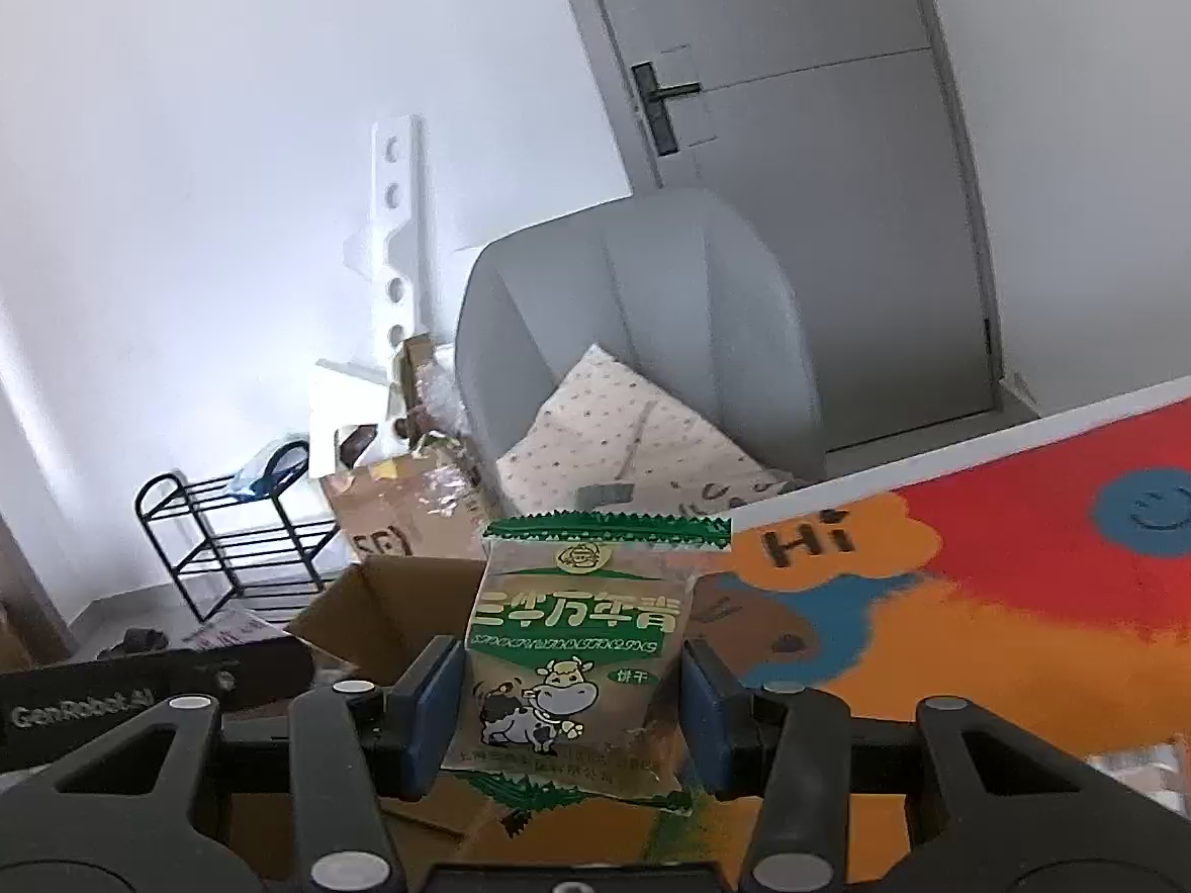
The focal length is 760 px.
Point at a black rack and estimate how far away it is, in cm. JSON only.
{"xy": [246, 556], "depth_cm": 224.4}
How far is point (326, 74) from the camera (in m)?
1.63
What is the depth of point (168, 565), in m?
2.09
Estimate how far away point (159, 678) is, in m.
0.14
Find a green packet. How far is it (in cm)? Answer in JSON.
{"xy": [577, 625], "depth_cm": 13.6}
